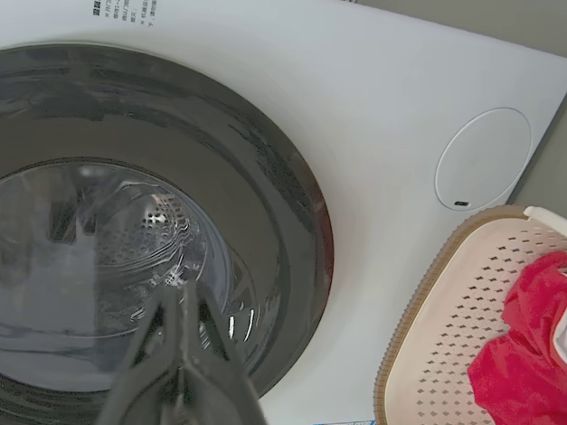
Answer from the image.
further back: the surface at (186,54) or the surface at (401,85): surface at (401,85)
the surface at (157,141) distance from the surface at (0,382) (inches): 13
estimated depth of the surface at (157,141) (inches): 13
